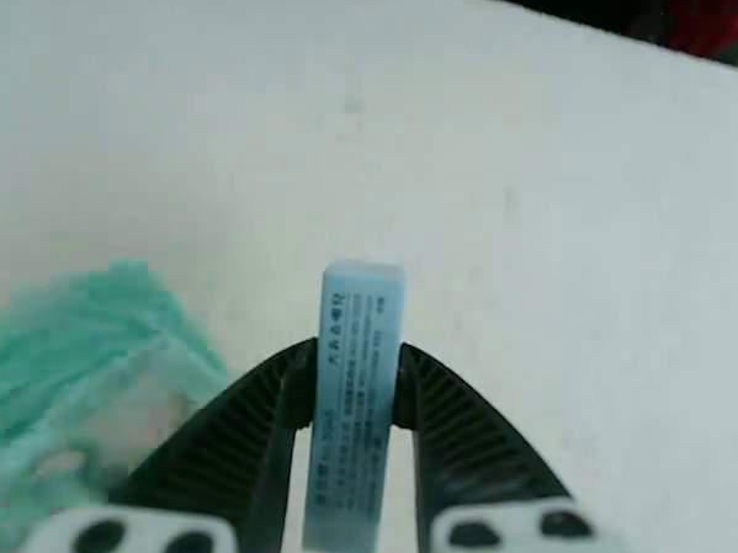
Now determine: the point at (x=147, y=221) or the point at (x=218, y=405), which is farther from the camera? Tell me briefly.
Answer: The point at (x=147, y=221) lies farther out.
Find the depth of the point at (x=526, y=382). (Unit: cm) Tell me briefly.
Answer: I'd say 30.0 centimetres.
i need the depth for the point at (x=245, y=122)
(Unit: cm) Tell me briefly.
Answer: 34.6 centimetres.
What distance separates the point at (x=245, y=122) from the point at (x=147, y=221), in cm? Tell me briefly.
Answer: Somewhere around 8.6 centimetres.
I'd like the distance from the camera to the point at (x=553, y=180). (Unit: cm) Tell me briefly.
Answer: Depth: 33.8 centimetres.
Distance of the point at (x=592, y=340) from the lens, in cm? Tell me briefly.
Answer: The depth is 30.9 centimetres.
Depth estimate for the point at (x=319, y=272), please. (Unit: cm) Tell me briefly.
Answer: Looks like 31.4 centimetres.
